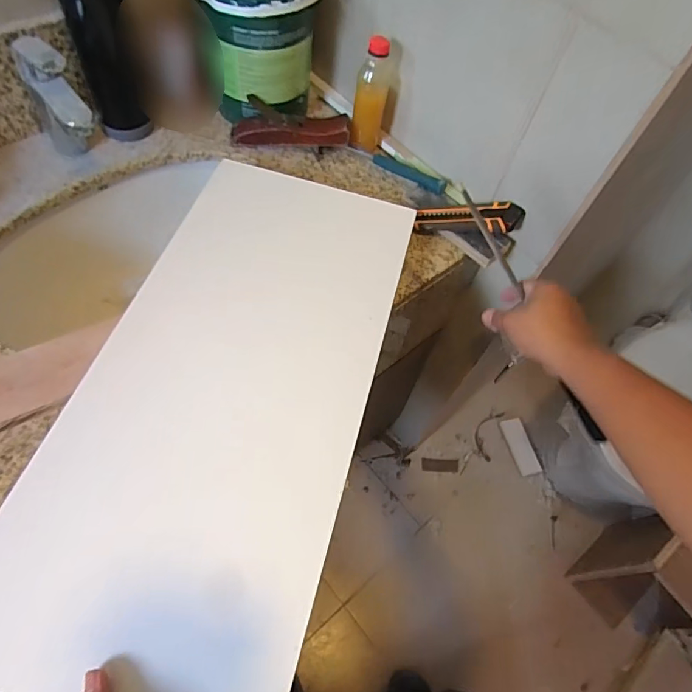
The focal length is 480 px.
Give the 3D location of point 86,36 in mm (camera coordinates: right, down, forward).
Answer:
(-357, -425, 653)

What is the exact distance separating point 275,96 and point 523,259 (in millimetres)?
489

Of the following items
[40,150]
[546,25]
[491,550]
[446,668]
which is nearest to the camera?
[546,25]

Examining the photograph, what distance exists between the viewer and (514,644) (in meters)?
1.241

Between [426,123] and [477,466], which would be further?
[477,466]

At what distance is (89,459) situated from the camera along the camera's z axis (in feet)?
1.613

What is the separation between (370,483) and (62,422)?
1.081 metres

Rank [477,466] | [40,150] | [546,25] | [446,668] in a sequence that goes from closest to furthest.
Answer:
1. [546,25]
2. [40,150]
3. [446,668]
4. [477,466]

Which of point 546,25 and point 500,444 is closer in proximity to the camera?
point 546,25

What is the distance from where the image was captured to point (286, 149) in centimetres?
81.3

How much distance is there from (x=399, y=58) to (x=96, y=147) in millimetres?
496

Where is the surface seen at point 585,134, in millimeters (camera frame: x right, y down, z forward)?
(293, -259, 582)

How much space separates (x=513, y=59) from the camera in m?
0.612

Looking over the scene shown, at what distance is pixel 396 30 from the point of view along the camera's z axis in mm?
717

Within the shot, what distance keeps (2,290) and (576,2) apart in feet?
2.533

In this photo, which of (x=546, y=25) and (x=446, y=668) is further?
(x=446, y=668)

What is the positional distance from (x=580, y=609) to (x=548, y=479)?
0.364 metres

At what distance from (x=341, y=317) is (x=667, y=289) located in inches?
55.83

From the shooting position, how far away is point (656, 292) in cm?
158.4

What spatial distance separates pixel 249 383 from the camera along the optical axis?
56.6cm

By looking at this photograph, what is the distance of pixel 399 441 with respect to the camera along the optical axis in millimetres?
1514

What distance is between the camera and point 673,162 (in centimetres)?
135.0

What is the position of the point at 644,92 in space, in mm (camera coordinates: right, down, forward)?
(323, -274, 513)
